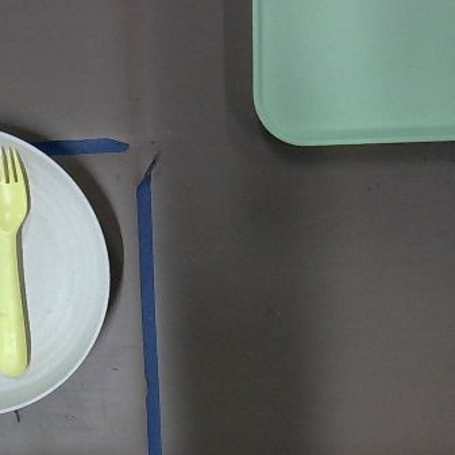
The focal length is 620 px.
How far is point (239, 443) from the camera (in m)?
0.484
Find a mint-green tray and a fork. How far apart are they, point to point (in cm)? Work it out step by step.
Mint-green tray: at (385, 45), depth ≈ 42.9 cm
Fork: at (10, 193), depth ≈ 44.2 cm
Difference across the image ≈ 28.0 cm
Depth difference = 44.2 − 42.9 = 1.3 cm
Distance = √(difference across the image² + depth difference²) = √(28.0² + 1.3²) = 28.0 cm
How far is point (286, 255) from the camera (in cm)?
45.8
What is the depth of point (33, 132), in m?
0.447
